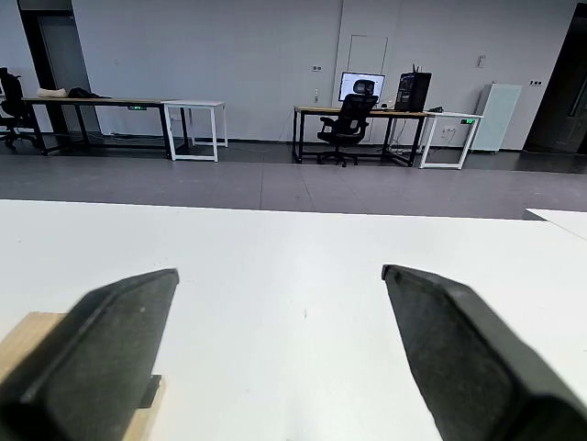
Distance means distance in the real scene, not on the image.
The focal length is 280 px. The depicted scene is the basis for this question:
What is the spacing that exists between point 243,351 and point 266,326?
0.03 meters

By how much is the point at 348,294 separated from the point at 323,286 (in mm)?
25

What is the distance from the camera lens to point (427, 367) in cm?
7.4

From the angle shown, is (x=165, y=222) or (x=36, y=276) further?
(x=165, y=222)

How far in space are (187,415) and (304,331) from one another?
0.314 ft

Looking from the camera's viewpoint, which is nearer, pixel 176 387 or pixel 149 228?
pixel 176 387

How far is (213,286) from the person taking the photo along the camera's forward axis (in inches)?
10.31

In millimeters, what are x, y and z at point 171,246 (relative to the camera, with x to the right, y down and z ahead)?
(-137, 7, 318)

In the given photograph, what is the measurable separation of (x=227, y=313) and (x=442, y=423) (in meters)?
0.19

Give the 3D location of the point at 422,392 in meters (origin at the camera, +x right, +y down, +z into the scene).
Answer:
(0.037, 0.042, 0.078)

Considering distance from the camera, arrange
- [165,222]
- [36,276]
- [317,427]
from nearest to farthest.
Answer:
1. [317,427]
2. [36,276]
3. [165,222]

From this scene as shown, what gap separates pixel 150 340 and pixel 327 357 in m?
0.14

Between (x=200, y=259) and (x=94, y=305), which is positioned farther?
(x=200, y=259)

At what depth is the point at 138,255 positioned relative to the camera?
29.9 centimetres

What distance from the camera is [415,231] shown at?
15.23 inches

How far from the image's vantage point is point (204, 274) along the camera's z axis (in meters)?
0.28

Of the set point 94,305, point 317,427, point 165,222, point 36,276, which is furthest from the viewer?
point 165,222

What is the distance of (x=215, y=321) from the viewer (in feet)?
0.73

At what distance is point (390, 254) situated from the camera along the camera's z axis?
326 mm

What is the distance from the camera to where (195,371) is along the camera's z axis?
18.4 centimetres

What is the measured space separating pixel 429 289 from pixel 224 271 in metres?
0.23

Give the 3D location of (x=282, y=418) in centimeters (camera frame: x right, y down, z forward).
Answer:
(-0.5, 10.3, 16.2)

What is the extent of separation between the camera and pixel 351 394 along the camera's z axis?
176 mm
